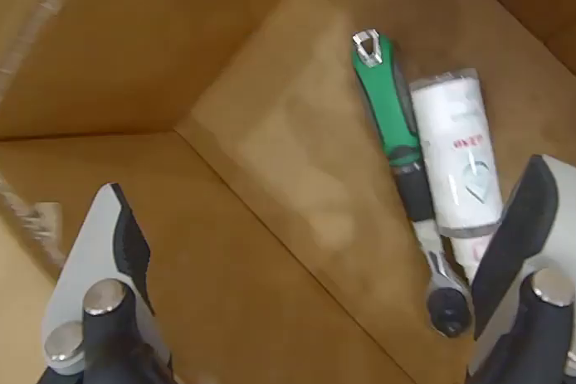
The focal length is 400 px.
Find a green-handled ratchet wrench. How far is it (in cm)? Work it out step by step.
Pixel: (384, 88)
Edges: (366, 30), (458, 335)
Size in pixels = sqrt((458 - 366)**2 + (335 - 30)**2) = 319 px
Physical size ~ 20.4 cm
Depth = focal length * physical size / size in pixels = 400 * 20.4 / 319 = 25.6 cm
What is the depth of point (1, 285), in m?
0.15
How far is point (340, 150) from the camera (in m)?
0.29
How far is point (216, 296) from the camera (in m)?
0.21
